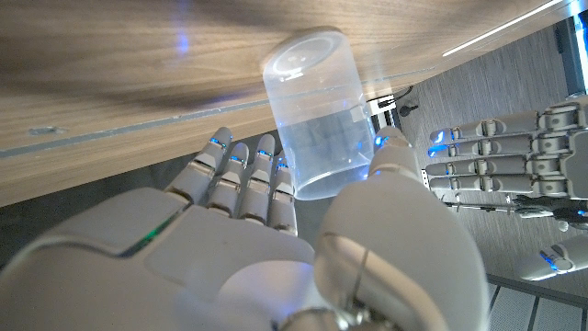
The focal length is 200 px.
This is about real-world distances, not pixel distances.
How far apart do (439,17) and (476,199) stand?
179.2 cm

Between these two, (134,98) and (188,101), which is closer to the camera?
(134,98)

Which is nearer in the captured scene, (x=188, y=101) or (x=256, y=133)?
(x=188, y=101)

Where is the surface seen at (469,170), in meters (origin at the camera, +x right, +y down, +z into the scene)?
(0.227, 0.000, 0.257)

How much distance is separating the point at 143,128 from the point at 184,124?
0.137 feet

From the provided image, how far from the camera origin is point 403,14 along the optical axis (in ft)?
0.482

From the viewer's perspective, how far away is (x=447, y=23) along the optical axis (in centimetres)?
20.1

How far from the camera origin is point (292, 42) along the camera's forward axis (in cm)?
12.3

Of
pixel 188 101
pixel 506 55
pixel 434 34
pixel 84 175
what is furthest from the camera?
pixel 506 55

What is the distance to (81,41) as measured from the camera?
0.075m

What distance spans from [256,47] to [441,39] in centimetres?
25.4

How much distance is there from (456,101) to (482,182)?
1.581 meters

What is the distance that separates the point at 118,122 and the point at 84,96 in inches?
2.12

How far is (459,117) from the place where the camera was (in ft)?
4.724

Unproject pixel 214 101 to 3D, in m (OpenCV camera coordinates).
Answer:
(-0.068, -0.058, 0.184)

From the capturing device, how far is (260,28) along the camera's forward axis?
104 mm

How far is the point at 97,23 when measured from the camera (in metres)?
0.070

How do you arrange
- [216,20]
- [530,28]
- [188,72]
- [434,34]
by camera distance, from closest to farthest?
[216,20] → [188,72] → [434,34] → [530,28]

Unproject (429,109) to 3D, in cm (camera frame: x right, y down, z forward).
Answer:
(107.0, -42.9, 156.1)

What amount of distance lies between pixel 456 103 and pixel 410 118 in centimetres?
30.5

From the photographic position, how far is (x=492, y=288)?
4.885 feet

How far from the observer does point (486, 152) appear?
0.242 metres

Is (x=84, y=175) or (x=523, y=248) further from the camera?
(x=523, y=248)
